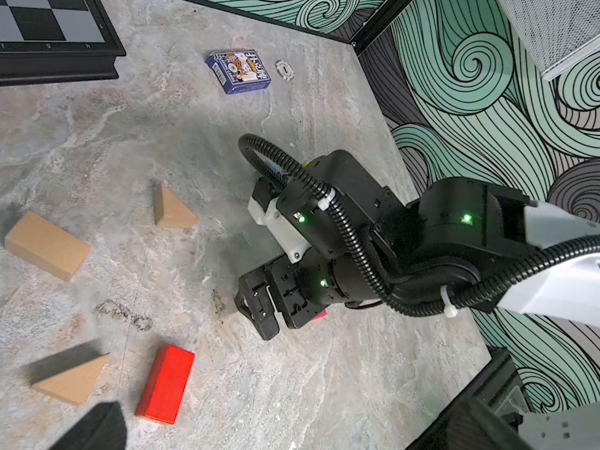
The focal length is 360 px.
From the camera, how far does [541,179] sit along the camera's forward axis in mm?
686

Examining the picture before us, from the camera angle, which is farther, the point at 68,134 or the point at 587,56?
the point at 587,56

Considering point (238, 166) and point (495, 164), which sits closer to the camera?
point (238, 166)

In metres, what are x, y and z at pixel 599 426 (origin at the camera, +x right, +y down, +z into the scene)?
(0.294, 0.184, 0.373)

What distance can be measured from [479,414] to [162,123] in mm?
453

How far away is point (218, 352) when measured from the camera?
1.292 ft

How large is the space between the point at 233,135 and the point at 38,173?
0.810 feet

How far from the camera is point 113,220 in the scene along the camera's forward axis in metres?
0.373

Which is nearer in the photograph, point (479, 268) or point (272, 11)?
point (479, 268)

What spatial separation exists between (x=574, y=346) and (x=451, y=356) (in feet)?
0.791

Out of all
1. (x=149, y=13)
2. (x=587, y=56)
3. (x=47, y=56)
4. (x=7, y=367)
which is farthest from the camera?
(x=587, y=56)

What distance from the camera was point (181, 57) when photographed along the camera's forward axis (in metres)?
0.505

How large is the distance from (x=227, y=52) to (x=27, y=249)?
16.03 inches

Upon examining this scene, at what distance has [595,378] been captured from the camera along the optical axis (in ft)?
2.201

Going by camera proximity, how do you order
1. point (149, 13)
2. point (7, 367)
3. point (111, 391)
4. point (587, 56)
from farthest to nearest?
point (587, 56) > point (149, 13) > point (111, 391) > point (7, 367)

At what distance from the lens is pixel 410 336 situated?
1.959 ft

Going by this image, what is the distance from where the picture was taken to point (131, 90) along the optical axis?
437 millimetres

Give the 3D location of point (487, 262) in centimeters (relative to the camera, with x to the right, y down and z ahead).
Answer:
(12.4, 2.3, 24.7)

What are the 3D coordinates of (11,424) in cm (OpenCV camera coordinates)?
(-22.5, 14.5, 27.5)

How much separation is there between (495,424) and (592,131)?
28.67 inches

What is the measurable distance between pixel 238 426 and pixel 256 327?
0.096m

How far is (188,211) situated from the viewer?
1.315ft

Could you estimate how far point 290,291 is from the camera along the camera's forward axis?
0.375 metres
